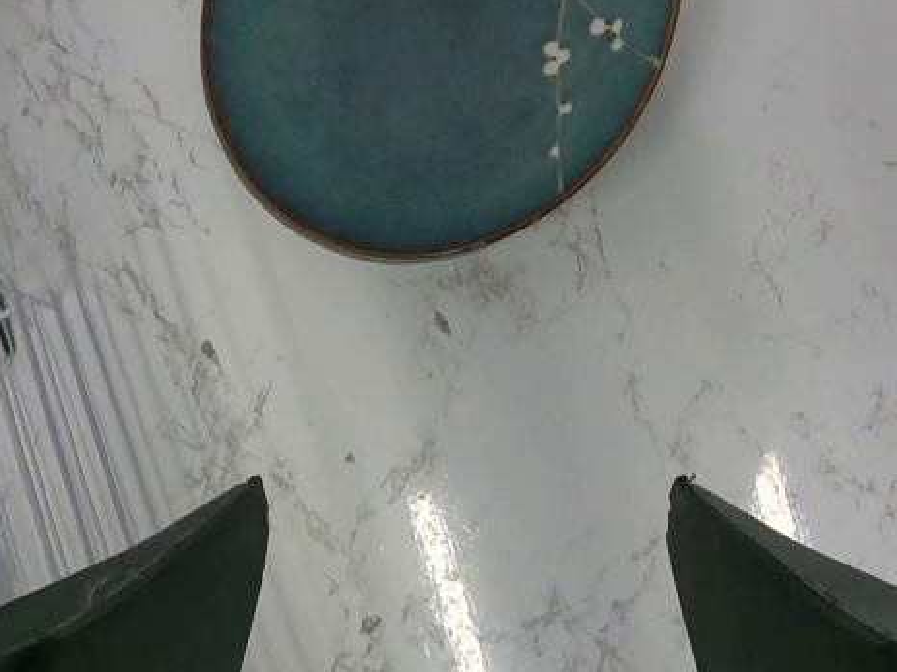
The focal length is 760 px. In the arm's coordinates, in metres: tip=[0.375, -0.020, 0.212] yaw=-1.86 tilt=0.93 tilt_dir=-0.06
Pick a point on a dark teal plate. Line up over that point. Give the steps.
Dark teal plate: pixel (442, 88)
Where the gripper would land: (600, 453)
Error right in the picture ≈ -0.064 m
Error up in the picture ≈ 0.162 m
Picture right, in the arm's axes = (cos(yaw), sin(yaw)) = (cos(-1.86), sin(-1.86)) = (-0.285, -0.958)
Picture up, in the arm's axes = (-sin(yaw), cos(yaw)) = (0.958, -0.285)
Move = error right × picture right + error up × picture up = -0.064 × (-0.285, -0.958) + 0.162 × (0.958, -0.285) = (0.173, 0.015) m
New position = tip + move = (0.375, -0.020) + (0.173, 0.015) = (0.548, -0.005) m
Distance to move = √(0.173² + 0.015²) = 0.174 m
Lined up before moving (within 0.02 m)? 0.174 ≥ 0.02, so no
